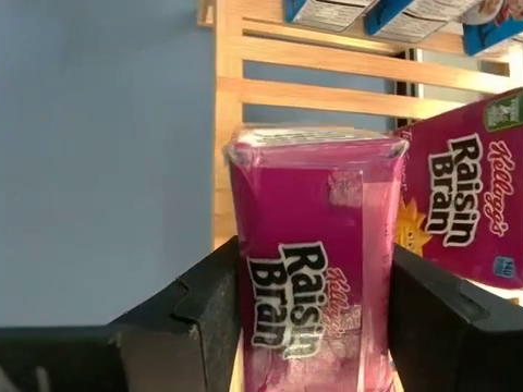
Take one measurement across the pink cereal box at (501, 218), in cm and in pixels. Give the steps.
Actual span ~ 7.2 cm
Edges: (501, 287), (503, 93)
Apparent span = sqrt((503 - 501)**2 + (287 - 93)**2) = 194 px
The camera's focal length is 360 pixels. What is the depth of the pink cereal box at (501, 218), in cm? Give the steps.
Distance from the camera = focal length * actual span / apparent span = 360 * 7.2 / 194 = 13.4 cm
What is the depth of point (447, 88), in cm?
28.3
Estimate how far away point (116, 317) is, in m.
0.344
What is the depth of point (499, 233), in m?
0.129
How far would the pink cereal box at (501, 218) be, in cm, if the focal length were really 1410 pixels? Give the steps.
Distance from the camera = focal length * actual span / apparent span = 1410 * 7.2 / 194 = 52.3 cm
